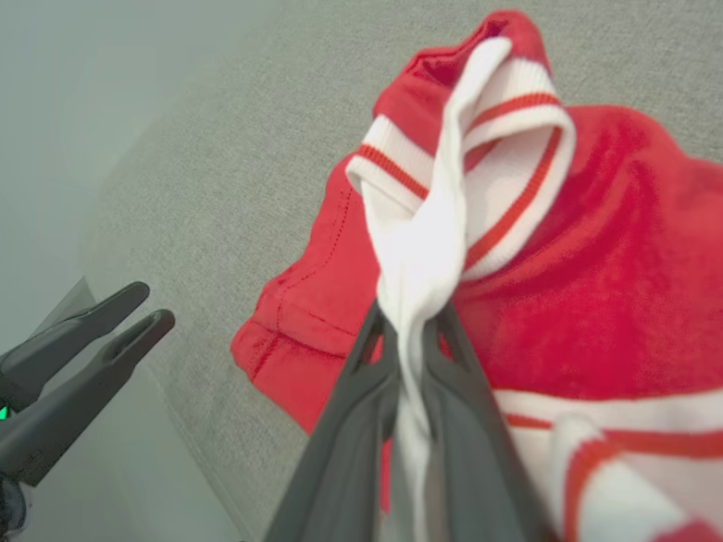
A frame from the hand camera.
Depth reading at the spot at pixel (551, 17) (millimeters)? Answer in JSON.

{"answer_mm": 228}

What distance is there between the spot at pixel (234, 178) and the spot at pixel (551, 17) (millimeters)? Answer in JSON.

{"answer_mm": 208}

For the log: distance between the spot at pixel (698, 26) and the spot at pixel (136, 201) (millimeters)? Answer in JSON.

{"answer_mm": 373}

Measure how far the spot at pixel (199, 418) and the spot at pixel (663, 43) are from each other. Give it in millimeters. Answer in JSON.

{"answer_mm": 277}

For my depth test, please say which of the spot at pixel (234, 178) and the spot at pixel (698, 26) is the farther object. Answer in JSON.

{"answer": "spot at pixel (234, 178)"}

